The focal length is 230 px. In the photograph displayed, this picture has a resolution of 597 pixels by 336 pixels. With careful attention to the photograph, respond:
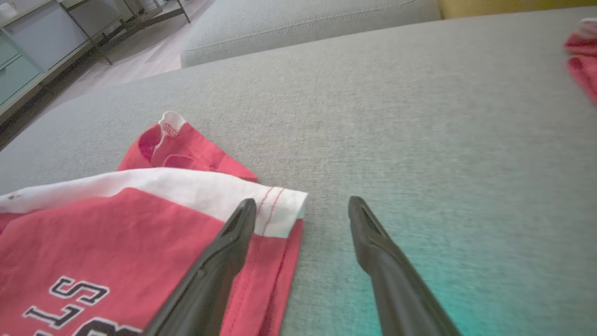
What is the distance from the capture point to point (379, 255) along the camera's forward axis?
0.253 feet

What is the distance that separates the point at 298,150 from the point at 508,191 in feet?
0.378

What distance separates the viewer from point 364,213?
0.316 feet

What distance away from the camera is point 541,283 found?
3.40 inches

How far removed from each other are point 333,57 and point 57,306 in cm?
26.4

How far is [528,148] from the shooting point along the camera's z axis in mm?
118

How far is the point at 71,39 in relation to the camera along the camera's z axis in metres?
1.726

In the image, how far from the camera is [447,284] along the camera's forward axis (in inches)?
3.72

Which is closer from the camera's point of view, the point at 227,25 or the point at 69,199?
the point at 69,199

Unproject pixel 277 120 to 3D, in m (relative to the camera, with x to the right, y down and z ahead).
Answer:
(-0.016, -0.052, 0.180)

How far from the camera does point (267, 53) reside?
0.922 feet

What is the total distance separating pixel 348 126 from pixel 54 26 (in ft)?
8.754

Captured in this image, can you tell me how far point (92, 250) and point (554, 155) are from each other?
234mm

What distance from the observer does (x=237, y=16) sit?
0.475m

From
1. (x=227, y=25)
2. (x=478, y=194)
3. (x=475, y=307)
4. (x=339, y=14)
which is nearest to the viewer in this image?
(x=475, y=307)

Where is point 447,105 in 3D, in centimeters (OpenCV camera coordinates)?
(9.7, -5.3, 14.8)

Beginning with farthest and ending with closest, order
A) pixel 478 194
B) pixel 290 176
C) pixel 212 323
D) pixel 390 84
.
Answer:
pixel 390 84
pixel 290 176
pixel 478 194
pixel 212 323

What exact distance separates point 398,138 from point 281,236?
0.304 feet

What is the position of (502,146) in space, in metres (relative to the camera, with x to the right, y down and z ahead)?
(0.112, -0.022, 0.122)

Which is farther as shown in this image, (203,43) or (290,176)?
(203,43)

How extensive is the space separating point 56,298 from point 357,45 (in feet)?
0.961

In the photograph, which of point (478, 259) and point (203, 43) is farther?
point (203, 43)

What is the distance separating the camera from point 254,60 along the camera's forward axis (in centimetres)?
27.5
